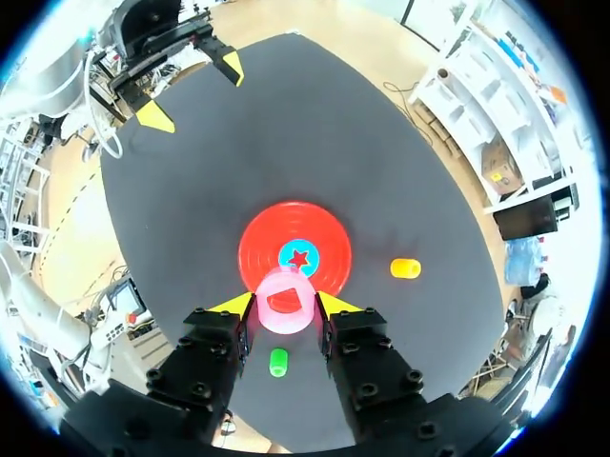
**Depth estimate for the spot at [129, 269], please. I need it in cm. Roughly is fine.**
Approx. 30 cm

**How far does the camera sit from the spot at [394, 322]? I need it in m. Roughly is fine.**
Approx. 0.29 m

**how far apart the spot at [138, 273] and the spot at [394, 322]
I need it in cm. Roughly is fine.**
Approx. 48 cm

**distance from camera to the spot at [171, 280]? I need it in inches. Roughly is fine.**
Approx. 12 in

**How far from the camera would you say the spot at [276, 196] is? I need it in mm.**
Approx. 322 mm

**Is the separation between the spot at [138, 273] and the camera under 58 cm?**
Yes

